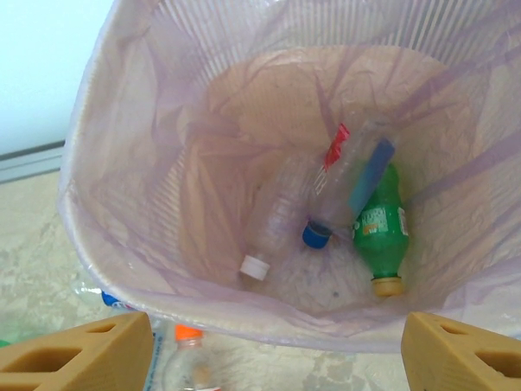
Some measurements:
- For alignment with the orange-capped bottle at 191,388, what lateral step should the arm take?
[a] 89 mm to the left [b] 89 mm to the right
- [a]
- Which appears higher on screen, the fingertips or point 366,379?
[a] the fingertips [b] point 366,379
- [a]
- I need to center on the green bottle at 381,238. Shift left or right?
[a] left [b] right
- [b]
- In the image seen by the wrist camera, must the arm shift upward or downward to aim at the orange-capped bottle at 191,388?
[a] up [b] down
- [b]
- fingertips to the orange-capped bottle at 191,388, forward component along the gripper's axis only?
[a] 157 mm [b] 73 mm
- [a]
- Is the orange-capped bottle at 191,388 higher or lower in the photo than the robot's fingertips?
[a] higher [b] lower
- [b]
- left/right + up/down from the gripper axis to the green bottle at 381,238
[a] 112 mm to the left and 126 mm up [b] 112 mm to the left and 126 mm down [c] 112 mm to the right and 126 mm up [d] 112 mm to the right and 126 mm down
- [d]
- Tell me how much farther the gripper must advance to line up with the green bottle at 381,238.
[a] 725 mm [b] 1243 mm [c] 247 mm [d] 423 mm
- [c]
